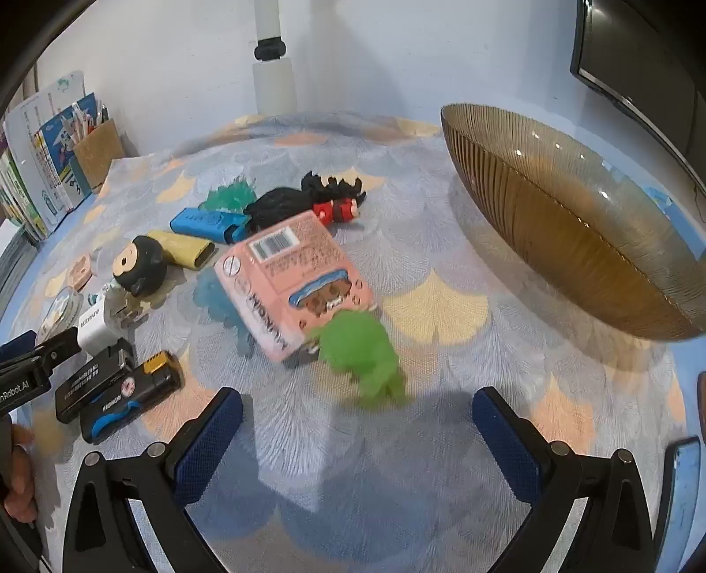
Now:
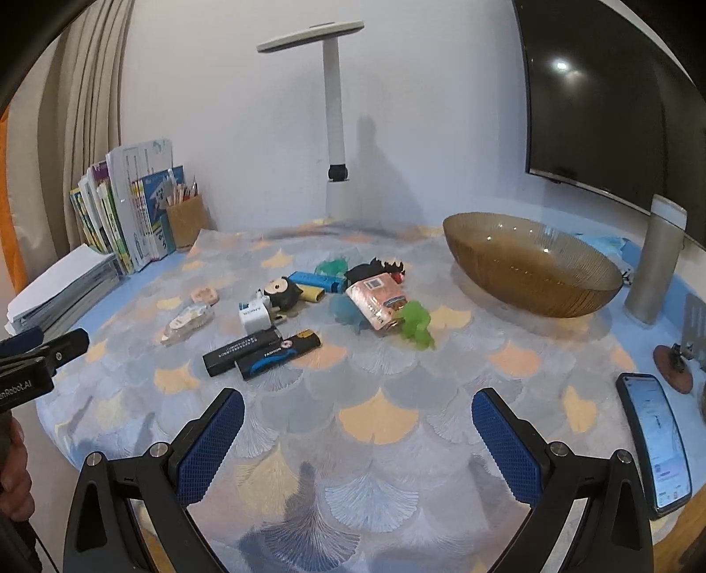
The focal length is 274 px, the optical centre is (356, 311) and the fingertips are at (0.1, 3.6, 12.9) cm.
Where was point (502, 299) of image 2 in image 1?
[540, 272]
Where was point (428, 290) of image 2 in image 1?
[406, 233]
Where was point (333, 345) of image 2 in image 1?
[202, 383]
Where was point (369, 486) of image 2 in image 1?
out of view
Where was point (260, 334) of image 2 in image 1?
[103, 359]
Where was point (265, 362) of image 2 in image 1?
[106, 420]
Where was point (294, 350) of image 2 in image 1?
[137, 402]
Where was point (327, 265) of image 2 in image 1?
[220, 197]
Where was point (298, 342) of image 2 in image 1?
[142, 384]
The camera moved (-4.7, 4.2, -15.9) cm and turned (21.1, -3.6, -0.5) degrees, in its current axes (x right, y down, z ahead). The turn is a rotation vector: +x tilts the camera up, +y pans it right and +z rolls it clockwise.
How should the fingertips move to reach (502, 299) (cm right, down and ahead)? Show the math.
In image 1: (540, 272)
Lens distortion: significant, but it mostly cancels in the depth
Corrected for the turn = (540, 272) rotated by (-21.1, 3.6, 0.5) degrees = (570, 377)
Parallax in y = 377 - 299 = 78 px
Pixels from centre = 377 - 311 = 66 px
Depth = (focal length * move down - pixels from centre * move ahead) / parallax = (274 * 4.2 - 66 * (-15.9)) / 78 = (1150.8 - (-1049.4)) / 78 = 2200.2 / 78 = 28.2 cm
Right of the camera ≈ 16.9 cm
Down from the camera ≈ -1.4 cm
From the fingertips = (right, down, depth) - fingertips = (16.9, -1.4, 28.2) - (0.1, 3.6, 12.9) = (16.8, -5.0, 15.3) cm
Would the fingertips close on that exact spot? no
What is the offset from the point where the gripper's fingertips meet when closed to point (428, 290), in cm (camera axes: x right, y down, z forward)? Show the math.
In image 1: (406, 233)
Lens distortion: small
Corrected for the turn = (406, 233) rotated by (-21.1, 3.6, 0.5) degrees = (422, 336)
Parallax in y = 336 - 290 = 46 px
Pixels from centre = 336 - 311 = 25 px
Depth = (focal length * move down - pixels from centre * move ahead) / parallax = (274 * 4.2 - 25 * (-15.9)) / 46 = (1150.8 - (-397.5)) / 46 = 1548.3 / 46 = 33.7 cm
Right of the camera ≈ 9.1 cm
Down from the camera ≈ -2.7 cm
From the fingertips = (right, down, depth) - fingertips = (9.1, -2.7, 33.7) - (0.1, 3.6, 12.9) = (9.0, -6.3, 20.8) cm
Would the fingertips close on that exact spot? no
